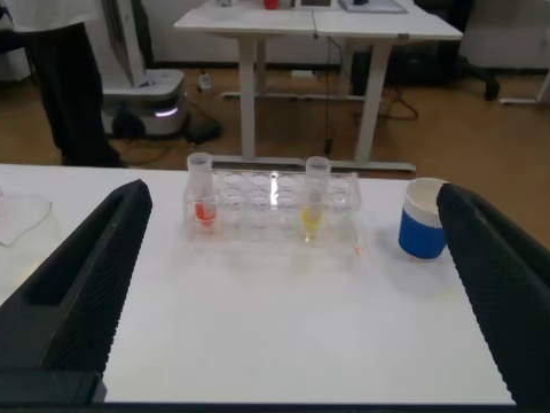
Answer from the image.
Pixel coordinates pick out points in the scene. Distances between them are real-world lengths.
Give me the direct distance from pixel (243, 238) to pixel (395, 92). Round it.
9 feet
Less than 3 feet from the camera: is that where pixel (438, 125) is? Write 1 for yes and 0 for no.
0
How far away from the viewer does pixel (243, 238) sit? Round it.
2 feet
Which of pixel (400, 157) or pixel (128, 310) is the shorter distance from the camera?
Pixel (128, 310)
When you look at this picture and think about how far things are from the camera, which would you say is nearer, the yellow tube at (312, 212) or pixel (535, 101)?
The yellow tube at (312, 212)
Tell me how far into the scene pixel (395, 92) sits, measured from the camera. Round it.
10 feet
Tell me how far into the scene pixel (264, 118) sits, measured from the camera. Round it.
8 feet
